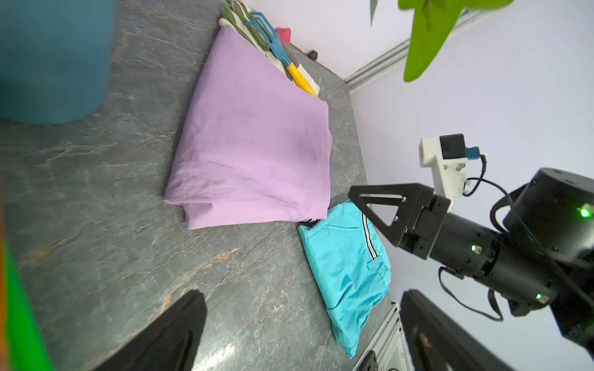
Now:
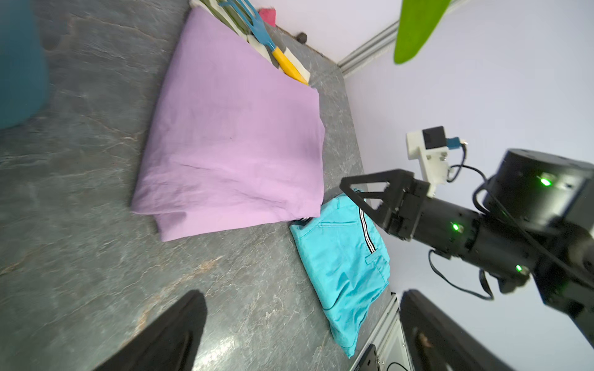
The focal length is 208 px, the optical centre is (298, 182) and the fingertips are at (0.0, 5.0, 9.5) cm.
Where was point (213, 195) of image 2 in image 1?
[235, 190]
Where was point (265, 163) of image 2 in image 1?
[279, 166]
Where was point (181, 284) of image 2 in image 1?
[201, 270]
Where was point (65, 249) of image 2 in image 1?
[108, 228]
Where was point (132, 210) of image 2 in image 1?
[165, 199]
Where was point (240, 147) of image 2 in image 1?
[258, 149]
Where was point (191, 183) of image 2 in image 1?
[217, 178]
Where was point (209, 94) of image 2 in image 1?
[233, 101]
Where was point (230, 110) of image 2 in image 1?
[250, 116]
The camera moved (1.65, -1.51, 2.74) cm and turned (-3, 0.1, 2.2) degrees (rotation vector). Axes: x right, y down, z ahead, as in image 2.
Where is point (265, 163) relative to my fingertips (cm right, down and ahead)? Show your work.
Same point in image 1: (279, 166)
Lens distortion: small
Corrected for the turn = (279, 166) rotated by (3, -0.1, -2.2) degrees = (278, 156)
Shift in x = 278 - 265 = 13 px
Pixels from centre = 278 - 298 = -20 px
Depth = (focal length × move right - pixels from centre × move ahead) / shift = (208 × 1.65 - (-20) × 2.74) / 13 = (343.2 - (-54.8)) / 13 = 398 / 13 = 30.6 cm
Right of the camera = (x - centre x) × depth / focal length = (265 - 298) × 30.6 / 208 = -4.9 cm
Down from the camera = (y - centre y) × depth / focal length = (163 - 182) × 30.6 / 208 = -2.8 cm
Offset = (right, down, depth) - fingertips = (-4.9, -2.8, 30.6) - (0.0, 5.0, 9.5) = (-4.9, -7.8, 21.1) cm
Between the fingers? no
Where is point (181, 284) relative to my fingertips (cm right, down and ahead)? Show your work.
Same point in image 1: (201, 270)
Lens distortion: small
Corrected for the turn = (201, 270) rotated by (3, -0.1, -2.2) degrees = (206, 261)
Shift in x = 206 - 181 = 25 px
Pixels from centre = 206 - 298 = -92 px
Depth = (focal length × move right - pixels from centre × move ahead) / shift = (208 × 1.65 - (-92) × 2.74) / 25 = (343.2 - (-252.08)) / 25 = 595.28 / 25 = 23.8 cm
Right of the camera ≈ -13.4 cm
Down from the camera ≈ 10.9 cm
Offset = (right, down, depth) - fingertips = (-13.4, 10.9, 23.8) - (0.0, 5.0, 9.5) = (-13.4, 5.9, 14.3) cm
Between the fingers? no
